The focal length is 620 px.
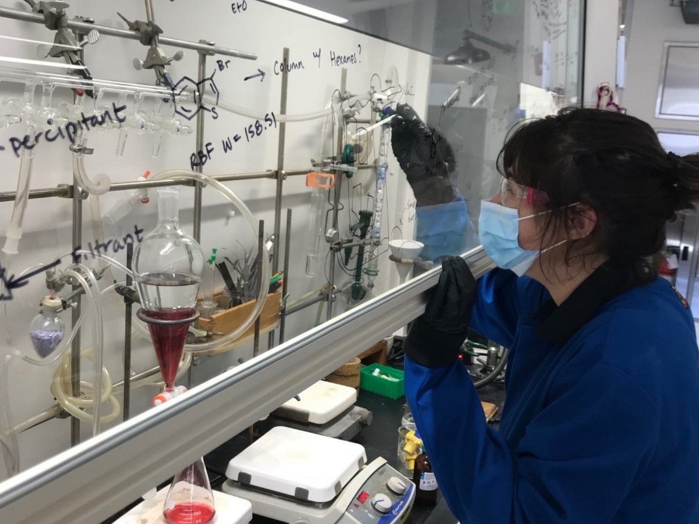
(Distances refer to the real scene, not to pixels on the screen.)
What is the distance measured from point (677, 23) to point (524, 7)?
10.9ft

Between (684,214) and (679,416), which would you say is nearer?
(679,416)

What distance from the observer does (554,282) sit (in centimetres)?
115

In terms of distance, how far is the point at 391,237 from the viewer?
4.59 ft

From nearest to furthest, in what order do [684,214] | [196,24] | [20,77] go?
1. [20,77]
2. [196,24]
3. [684,214]

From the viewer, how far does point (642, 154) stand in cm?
103

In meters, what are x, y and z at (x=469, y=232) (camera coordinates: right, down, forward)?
(0.28, -0.07, 1.42)

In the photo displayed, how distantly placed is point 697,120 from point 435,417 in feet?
14.4

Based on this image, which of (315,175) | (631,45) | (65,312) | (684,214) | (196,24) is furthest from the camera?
(631,45)

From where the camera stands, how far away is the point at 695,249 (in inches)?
184

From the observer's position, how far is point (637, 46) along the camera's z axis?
14.9ft

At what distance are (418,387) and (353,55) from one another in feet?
2.15

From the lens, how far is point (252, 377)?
0.68 metres

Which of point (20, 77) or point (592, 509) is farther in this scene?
point (592, 509)

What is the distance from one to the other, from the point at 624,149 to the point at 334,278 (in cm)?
58

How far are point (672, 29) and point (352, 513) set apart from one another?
447 centimetres

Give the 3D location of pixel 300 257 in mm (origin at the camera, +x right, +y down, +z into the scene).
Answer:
(-109, -9, 1376)

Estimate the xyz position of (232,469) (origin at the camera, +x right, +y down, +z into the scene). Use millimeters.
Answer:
(-261, 463, 1383)

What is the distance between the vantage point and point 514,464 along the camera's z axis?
1019 mm

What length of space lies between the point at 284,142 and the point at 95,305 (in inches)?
26.9

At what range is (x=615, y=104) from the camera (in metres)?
2.48

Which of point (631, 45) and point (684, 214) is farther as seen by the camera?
point (631, 45)

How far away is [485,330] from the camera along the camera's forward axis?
1521 millimetres
